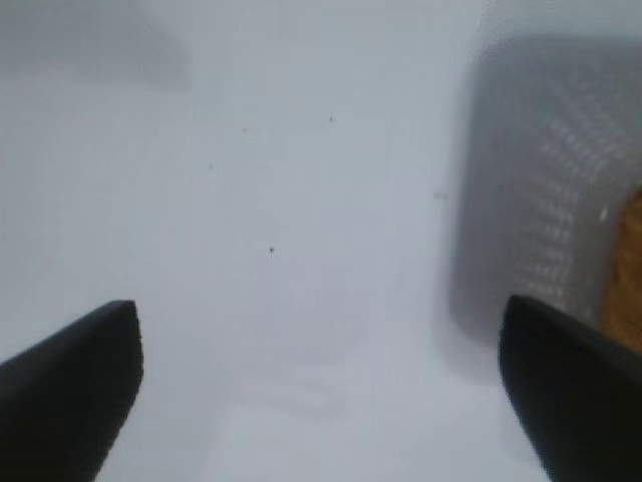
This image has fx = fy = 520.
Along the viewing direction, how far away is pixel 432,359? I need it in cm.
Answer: The distance between the lens and pixel 432,359 is 27.2 cm.
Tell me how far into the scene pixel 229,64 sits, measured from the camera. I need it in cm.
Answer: The distance from the camera to pixel 229,64 is 23.6 cm.
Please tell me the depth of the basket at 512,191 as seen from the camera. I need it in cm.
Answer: The distance from the camera to the basket at 512,191 is 24.4 cm.
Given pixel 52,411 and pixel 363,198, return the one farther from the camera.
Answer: In terms of distance to the camera, between pixel 52,411 and pixel 363,198 the larger belongs to pixel 363,198.
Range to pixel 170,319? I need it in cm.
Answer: Pixel 170,319 lies at roughly 27.4 cm from the camera.
